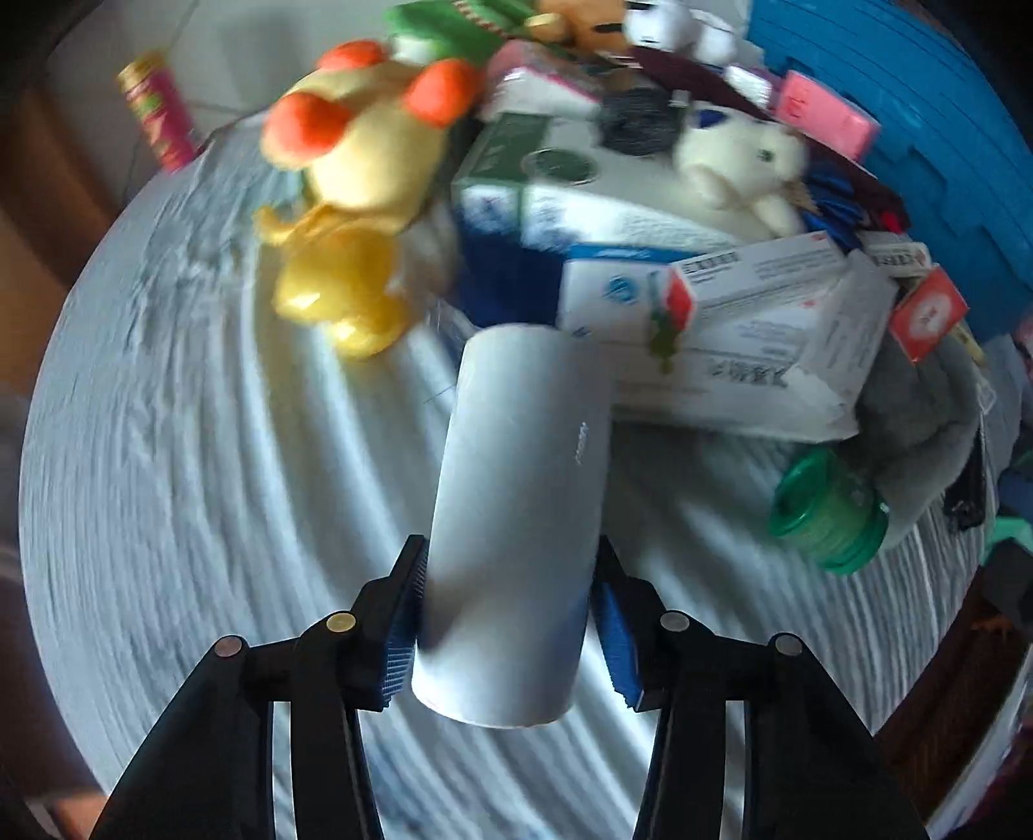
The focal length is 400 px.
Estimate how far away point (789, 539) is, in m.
0.122
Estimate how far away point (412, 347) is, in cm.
16.6
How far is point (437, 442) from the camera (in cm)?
15.2
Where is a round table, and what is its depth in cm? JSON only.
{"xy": [193, 452], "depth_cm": 15.1}
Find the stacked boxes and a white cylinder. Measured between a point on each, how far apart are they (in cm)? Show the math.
Stacked boxes: at (761, 323), depth ≈ 10.9 cm
White cylinder: at (522, 517), depth ≈ 8.9 cm
Offset in the image plane ≈ 9.8 cm
Depth offset = 10.9 - 8.9 = 2.0 cm
Total distance = sqrt(offset in the image plane^2 + depth offset^2) = sqrt(9.8^2 + 2.0^2) = 10.0 cm
